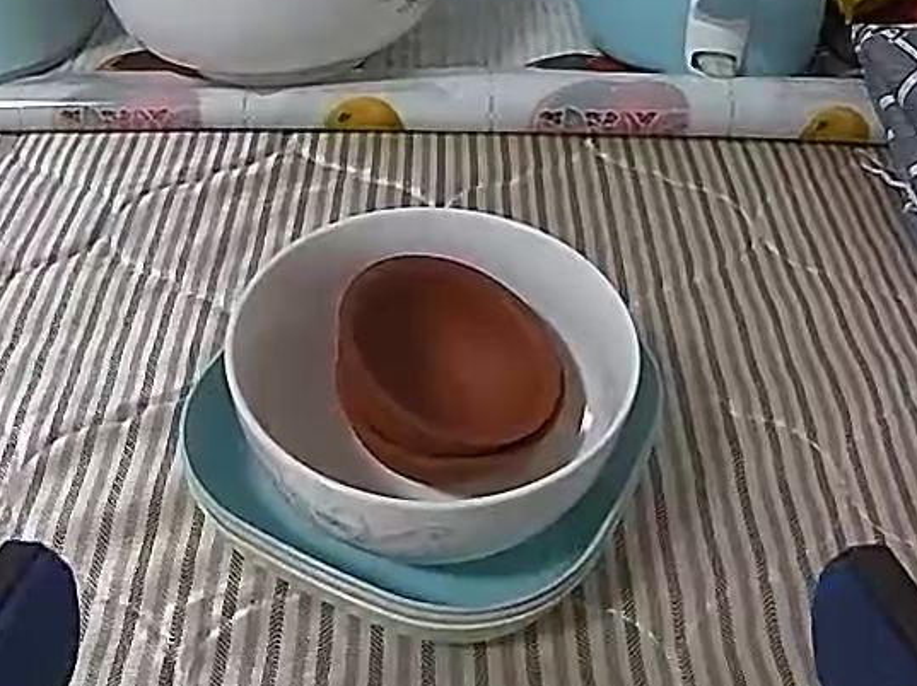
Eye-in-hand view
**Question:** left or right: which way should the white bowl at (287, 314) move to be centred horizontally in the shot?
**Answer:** right

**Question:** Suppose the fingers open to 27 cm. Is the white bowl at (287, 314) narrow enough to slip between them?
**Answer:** yes

